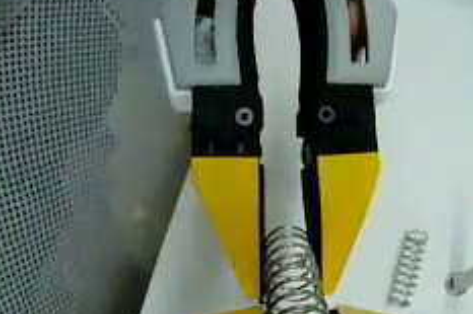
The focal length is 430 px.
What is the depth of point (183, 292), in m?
0.249
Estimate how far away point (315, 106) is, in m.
0.138
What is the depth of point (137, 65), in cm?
27.5
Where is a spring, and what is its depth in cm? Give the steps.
Pixel: (293, 284)
Edges: (264, 299), (321, 294)
Span in pixels = sqrt((321 - 264)^2 + (299 - 294)^2) = 57 px
Actual span: about 1.7 cm
Distance = focal length * actual span / span in pixels = 430 * 1.7 / 57 = 12.8 cm
